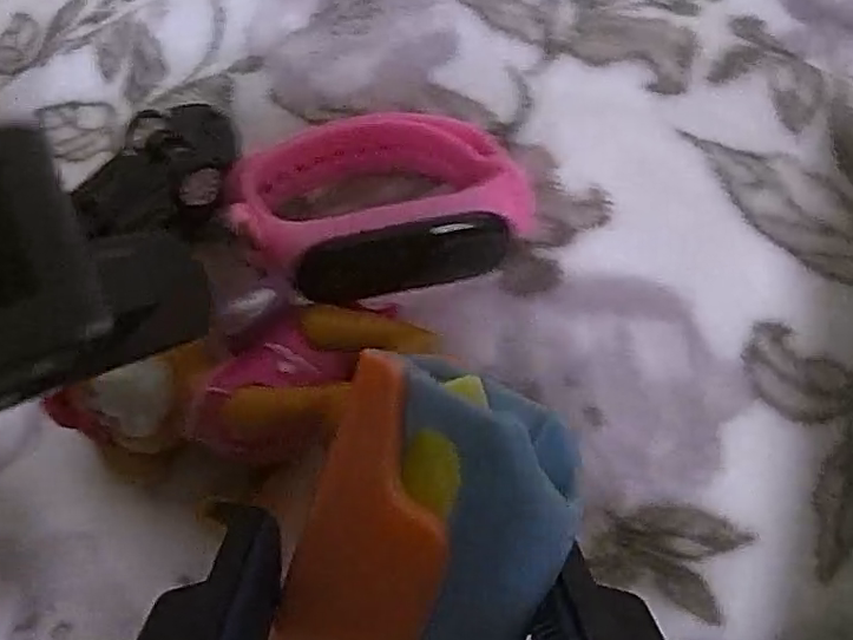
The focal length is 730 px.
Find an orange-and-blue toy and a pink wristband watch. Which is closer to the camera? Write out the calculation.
Orange-and-blue toy: pixel (440, 514), depth ≈ 9.2 cm
Pink wristband watch: pixel (447, 236), depth ≈ 14.0 cm
Depths: 9.2 < 14.0
Closer to the camera: orange-and-blue toy
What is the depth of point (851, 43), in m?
0.16
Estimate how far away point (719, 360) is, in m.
0.14
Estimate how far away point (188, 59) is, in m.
0.22
